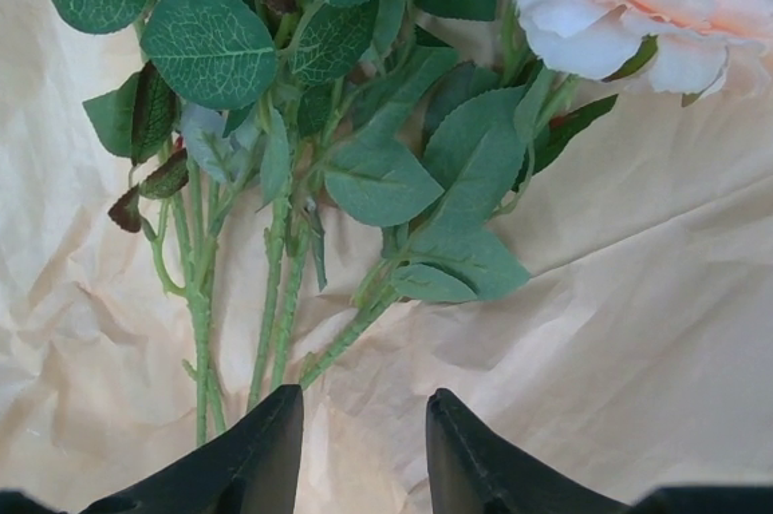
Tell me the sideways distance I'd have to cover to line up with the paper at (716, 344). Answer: Looks like 0.105 m to the right.
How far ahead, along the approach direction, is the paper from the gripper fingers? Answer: Something like 0.024 m.
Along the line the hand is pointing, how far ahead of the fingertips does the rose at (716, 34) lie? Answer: About 0.049 m, forward only.
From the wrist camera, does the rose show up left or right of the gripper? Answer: Going by the photo, right.
